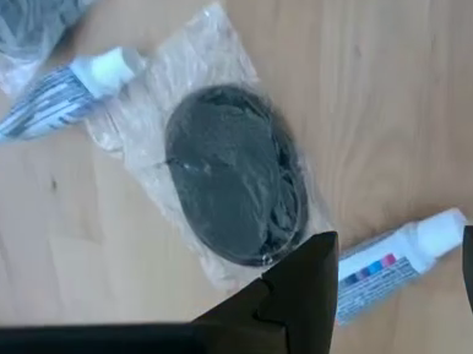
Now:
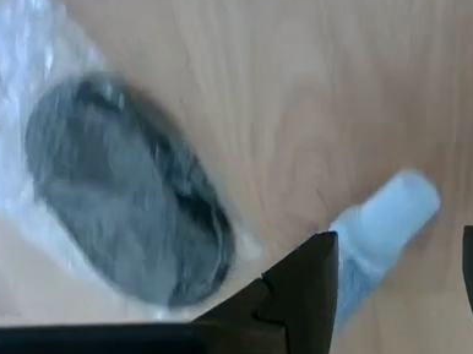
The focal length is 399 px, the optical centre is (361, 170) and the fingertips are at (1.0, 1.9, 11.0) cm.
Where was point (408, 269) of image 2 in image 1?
[440, 274]
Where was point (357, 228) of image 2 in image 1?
[413, 236]
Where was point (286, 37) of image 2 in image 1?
[394, 100]
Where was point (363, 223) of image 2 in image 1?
[418, 234]
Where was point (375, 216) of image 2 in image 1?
[427, 231]
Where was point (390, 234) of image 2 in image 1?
[435, 246]
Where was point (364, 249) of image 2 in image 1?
[417, 252]
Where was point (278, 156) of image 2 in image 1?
[363, 173]
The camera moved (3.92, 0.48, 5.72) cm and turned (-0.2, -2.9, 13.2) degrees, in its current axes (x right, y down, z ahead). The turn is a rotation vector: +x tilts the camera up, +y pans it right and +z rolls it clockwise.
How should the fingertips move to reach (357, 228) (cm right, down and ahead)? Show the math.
Match in image 1: (413, 236)
Lens distortion: small
Corrected for the turn = (413, 236) rotated by (0.2, 2.9, -13.2) degrees = (447, 219)
Shift in x = 447 - 357 = 90 px
Pixels from centre = 447 - 361 = 86 px
Depth = (focal length * move right - pixels from centre * move ahead) / shift = (399 * 3.92 - 86 * 5.72) / 90 = (1564.08 - 491.92) / 90 = 1072.16 / 90 = 11.9 cm
Right of the camera = (x - centre x) * depth / focal length = (357 - 361) * 11.9 / 399 = -0.1 cm
Down from the camera = (y - centre y) * depth / focal length = (228 - 170) * 11.9 / 399 = 1.7 cm
From the fingertips = (right, down, depth) - fingertips = (-0.1, 1.7, 11.9) - (1.0, 1.9, 11.0) = (-1.1, -0.2, 0.9) cm
Would closing now pinch that exact spot? maybe
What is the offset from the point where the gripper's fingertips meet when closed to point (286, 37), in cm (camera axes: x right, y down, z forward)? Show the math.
Match in image 1: (394, 100)
Lens distortion: small
Corrected for the turn = (394, 100) rotated by (0.2, 2.9, -13.2) degrees = (397, 90)
Shift in x = 397 - 286 = 111 px
Pixels from centre = 397 - 361 = 36 px
Depth = (focal length * move right - pixels from centre * move ahead) / shift = (399 * 3.92 - 36 * 5.72) / 111 = (1564.08 - 205.92) / 111 = 1358.16 / 111 = 12.2 cm
Right of the camera = (x - centre x) * depth / focal length = (286 - 361) * 12.2 / 399 = -2.3 cm
Down from the camera = (y - centre y) * depth / focal length = (37 - 170) * 12.2 / 399 = -4.1 cm
From the fingertips = (right, down, depth) - fingertips = (-2.3, -4.1, 12.2) - (1.0, 1.9, 11.0) = (-3.3, -6.0, 1.2) cm
Would closing now pinch that exact spot? no
